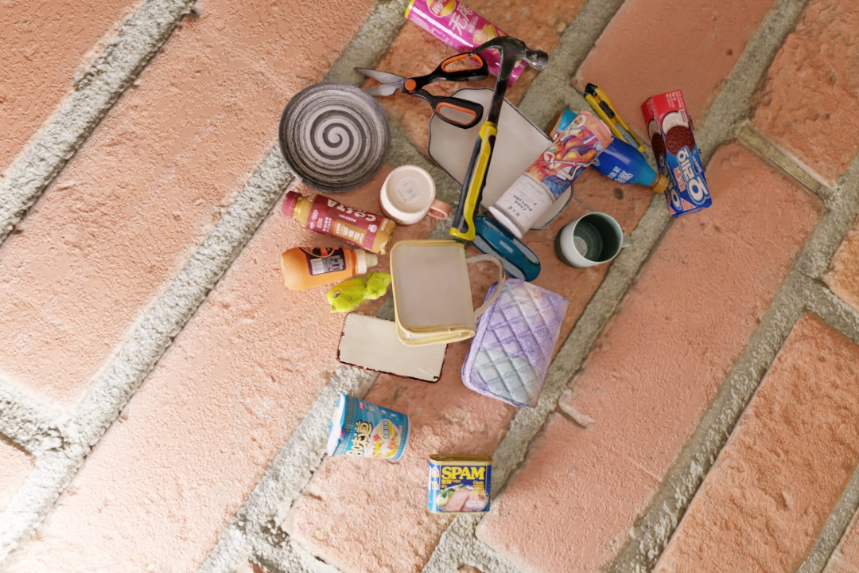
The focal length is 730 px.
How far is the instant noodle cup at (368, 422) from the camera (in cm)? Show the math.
Opposite edges: (329, 430), (409, 430)
Physical size across the line of sight ≈ 12.3 cm
Apparent size = 409 − 329 = 80 px
Distance from the camera = focal length × physical size ÷ apparent size = 730 × 12.3 ÷ 80 = 112.2 cm
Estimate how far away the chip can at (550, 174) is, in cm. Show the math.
Opposite edges: (600, 120), (502, 225)
Physical size across the line of sight ≈ 22.5 cm
Apparent size = √((600 − 502)² + (225 − 120)²) = 144 px
Distance from the camera = focal length × physical size ÷ apparent size = 730 × 22.5 ÷ 144 = 114.1 cm
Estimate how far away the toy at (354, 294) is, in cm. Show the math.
Opposite edges: (328, 302), (390, 275)
Physical size across the line of sight ≈ 10.5 cm
Apparent size = √((390 − 328)² + (302 − 275)²) = 68 px
Distance from the camera = focal length × physical size ÷ apparent size = 730 × 10.5 ÷ 68 = 112.7 cm
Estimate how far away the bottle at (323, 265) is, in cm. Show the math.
Opposite edges: (281, 265), (377, 263)
Physical size across the line of sight ≈ 15.1 cm
Apparent size = √((377 − 281)² + (265 − 263)²) = 96 px
Distance from the camera = focal length × physical size ÷ apparent size = 730 × 15.1 ÷ 96 = 114.8 cm
